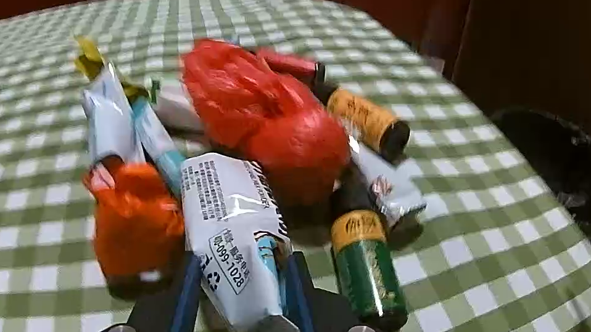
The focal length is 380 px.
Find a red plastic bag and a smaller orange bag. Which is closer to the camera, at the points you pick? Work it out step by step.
Red plastic bag: pixel (266, 116), depth ≈ 17.2 cm
Smaller orange bag: pixel (139, 235), depth ≈ 14.8 cm
Compare the depths: 14.8 < 17.2
Answer: smaller orange bag
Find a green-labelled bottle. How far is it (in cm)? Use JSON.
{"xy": [361, 255], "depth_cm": 14.8}
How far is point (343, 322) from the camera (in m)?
0.084
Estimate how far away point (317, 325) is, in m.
0.083
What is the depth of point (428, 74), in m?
0.295
